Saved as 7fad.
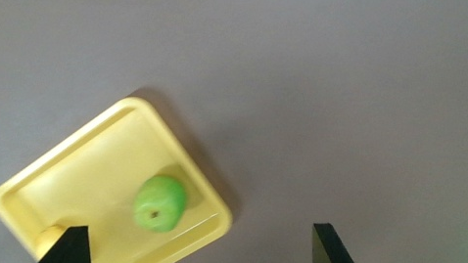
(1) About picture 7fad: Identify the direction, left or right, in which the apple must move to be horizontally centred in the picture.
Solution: right
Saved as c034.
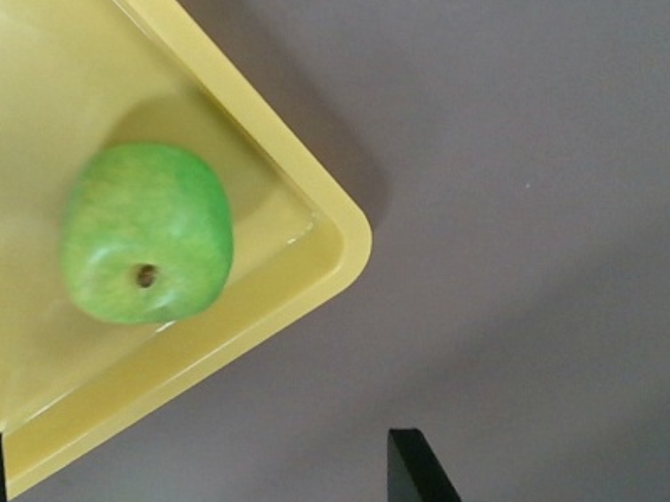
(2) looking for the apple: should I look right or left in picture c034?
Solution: left
